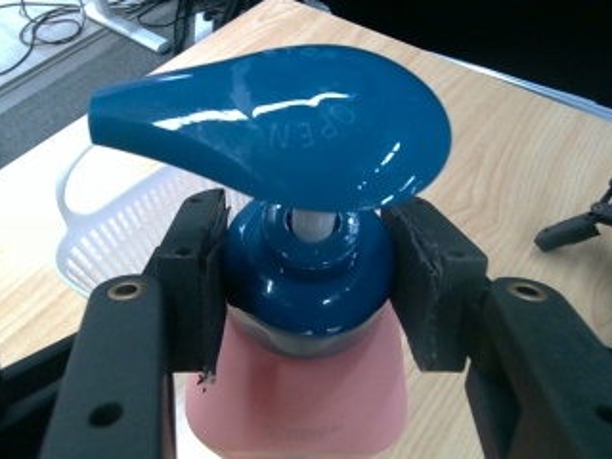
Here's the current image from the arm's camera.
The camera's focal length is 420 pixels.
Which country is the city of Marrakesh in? Morocco
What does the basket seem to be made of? Plastic
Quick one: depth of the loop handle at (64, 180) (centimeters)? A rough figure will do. Maybe 22 centimeters.
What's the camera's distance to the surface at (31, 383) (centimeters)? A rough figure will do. Depth: 6 centimeters.
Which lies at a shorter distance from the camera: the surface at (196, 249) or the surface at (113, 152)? Pretty sure it's the surface at (196, 249).
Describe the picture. A black two-fingered gripper holds the blue pump top of a pink bottle above a wooden-looking table, with a white slotted basket behind it.
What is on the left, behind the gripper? A white slotted basket
